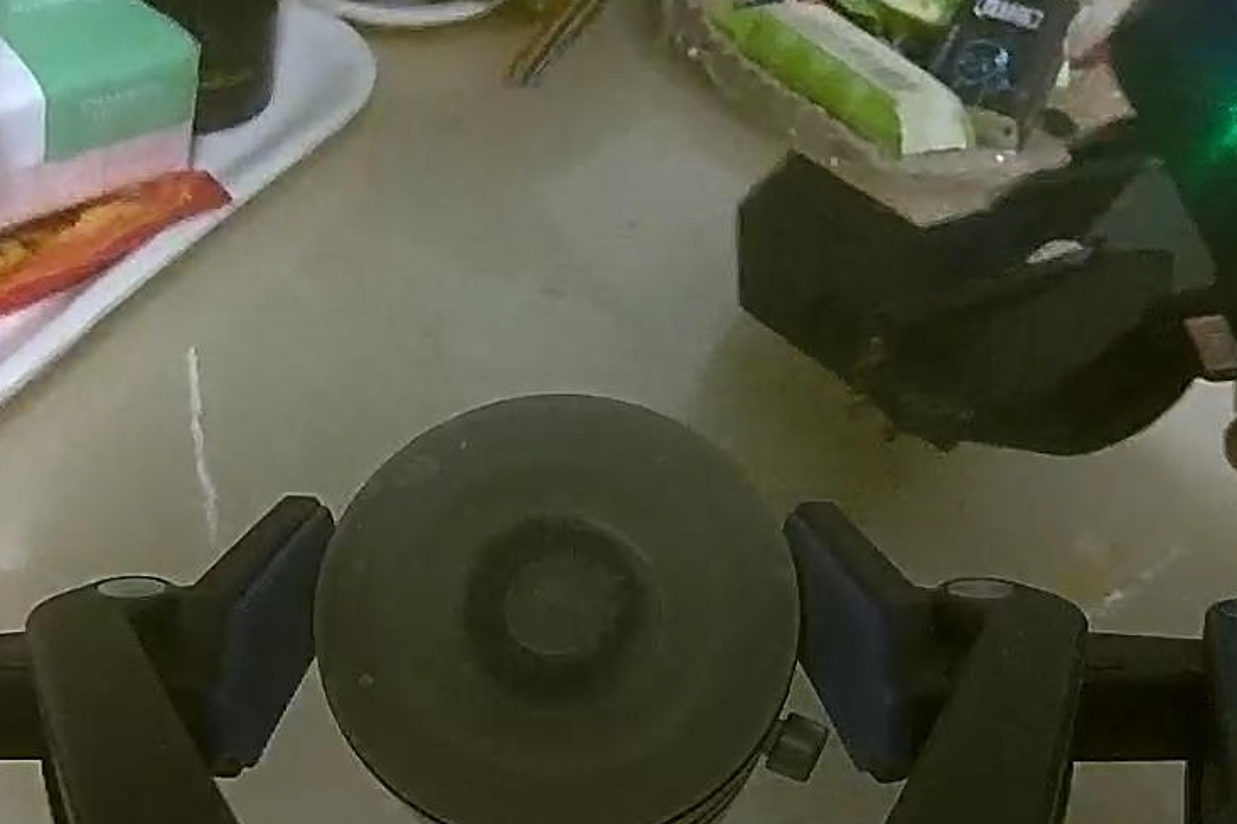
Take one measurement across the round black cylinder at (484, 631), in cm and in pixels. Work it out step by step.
Real size ≈ 5.1 cm
Opposite edges: (314, 631), (799, 631)
Size in the image = 799 - 314 = 485 px
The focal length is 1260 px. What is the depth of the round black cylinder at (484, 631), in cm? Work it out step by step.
Depth = focal length × real size / size in the image = 1260 × 5.1 / 485 = 13.2 cm
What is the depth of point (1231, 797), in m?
0.063
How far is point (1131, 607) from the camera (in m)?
0.328
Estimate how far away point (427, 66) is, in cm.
49.9
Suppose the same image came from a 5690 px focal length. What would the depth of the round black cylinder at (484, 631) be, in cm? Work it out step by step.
Depth = focal length × real size / size in the image = 5690 × 5.1 / 485 = 59.8 cm
